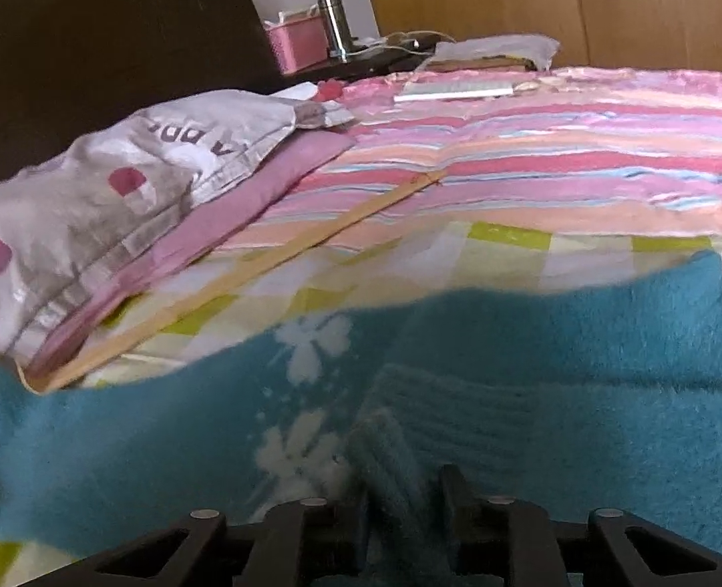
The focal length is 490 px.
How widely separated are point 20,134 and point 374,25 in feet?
5.503

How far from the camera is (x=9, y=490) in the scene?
214mm

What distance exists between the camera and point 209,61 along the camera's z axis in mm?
991

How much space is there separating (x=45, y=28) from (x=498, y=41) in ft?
3.495

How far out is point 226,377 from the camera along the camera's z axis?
0.234 metres

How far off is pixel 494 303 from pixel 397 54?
1.170 meters

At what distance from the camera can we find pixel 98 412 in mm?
258

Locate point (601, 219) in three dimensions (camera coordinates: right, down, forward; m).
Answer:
(0.171, -0.058, 0.329)

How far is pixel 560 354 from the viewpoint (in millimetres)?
191

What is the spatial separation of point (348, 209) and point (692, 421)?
15.33 inches

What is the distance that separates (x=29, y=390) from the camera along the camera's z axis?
290 mm

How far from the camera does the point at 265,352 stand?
9.48 inches

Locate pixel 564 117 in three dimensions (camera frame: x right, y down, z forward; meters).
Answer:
(0.250, -0.229, 0.567)

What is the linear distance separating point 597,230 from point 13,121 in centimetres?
82.0

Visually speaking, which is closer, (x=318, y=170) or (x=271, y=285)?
(x=271, y=285)

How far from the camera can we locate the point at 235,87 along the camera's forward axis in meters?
1.069

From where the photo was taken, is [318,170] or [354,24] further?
[354,24]

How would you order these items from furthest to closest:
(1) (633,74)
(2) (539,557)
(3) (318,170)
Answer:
(1) (633,74) → (3) (318,170) → (2) (539,557)

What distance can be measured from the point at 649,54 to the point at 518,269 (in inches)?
71.31

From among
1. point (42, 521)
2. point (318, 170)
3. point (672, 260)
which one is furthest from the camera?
point (318, 170)

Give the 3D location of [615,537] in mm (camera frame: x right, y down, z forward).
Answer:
(41, 39, 66)

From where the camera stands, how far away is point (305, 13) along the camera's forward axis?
1192 millimetres
